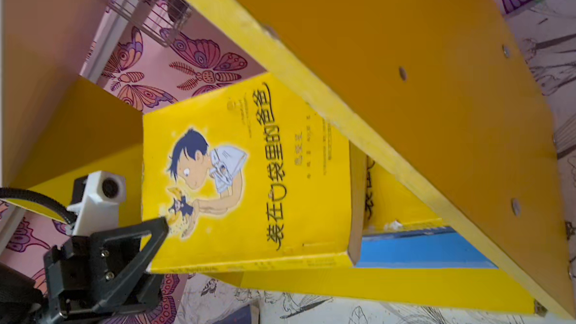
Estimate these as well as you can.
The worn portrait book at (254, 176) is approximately 14.2cm in width.
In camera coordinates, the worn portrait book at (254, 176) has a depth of 25.1cm.
